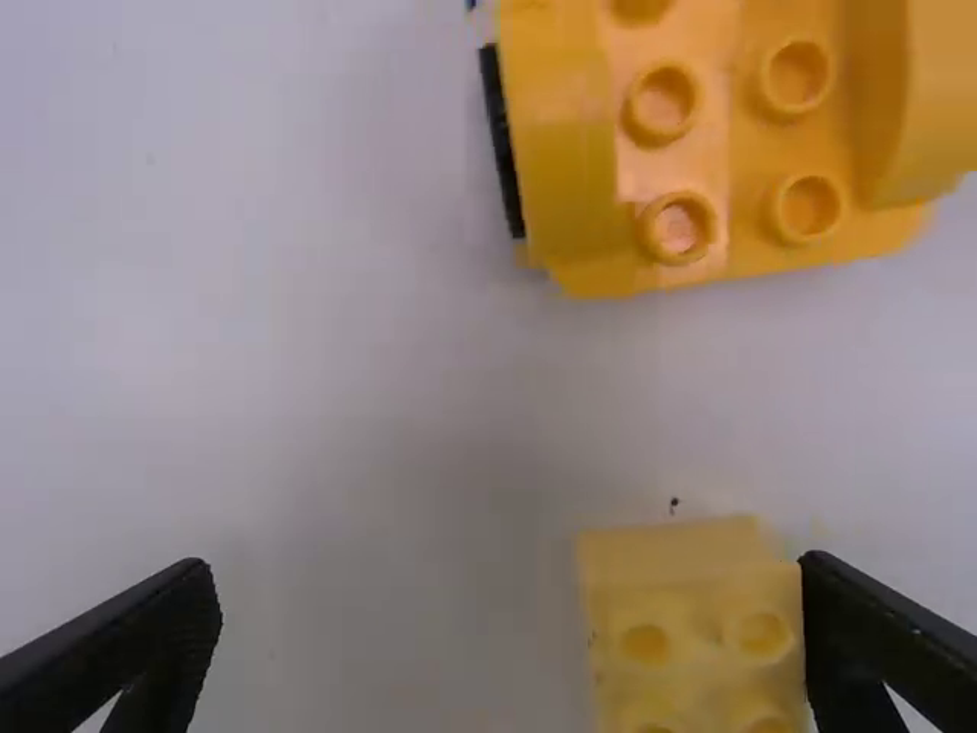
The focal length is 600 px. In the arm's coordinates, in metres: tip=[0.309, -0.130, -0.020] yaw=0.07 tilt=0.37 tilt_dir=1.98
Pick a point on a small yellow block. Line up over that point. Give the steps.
Small yellow block: pixel (695, 587)
Going straight down, the gripper lands at: (513, 557)
Error right in the image ≈ 0.028 m
Error up in the image ≈ 0.005 m (as if seen from straight overhead; perspective puts the point's pixel below the landing spot)
Image right, in the arm's axes = (cos(yaw), sin(yaw)) = (cos(0.07), sin(0.07)) = (0.998, 0.070)
Image up, in the arm's axes = (-sin(yaw), cos(yaw)) = (-0.070, 0.998)
Move = error right × image right + error up × image up = 0.028 × (0.998, 0.070) + 0.005 × (-0.070, 0.998) = (0.028, 0.007) m
New position = tip + move = (0.309, -0.130) + (0.028, 0.007) = (0.337, -0.123) m
Length of the move = √(0.028² + 0.007²) = 0.029 m
Lined up before the move (within 0.02 m)? 0.029 ≥ 0.02, so no
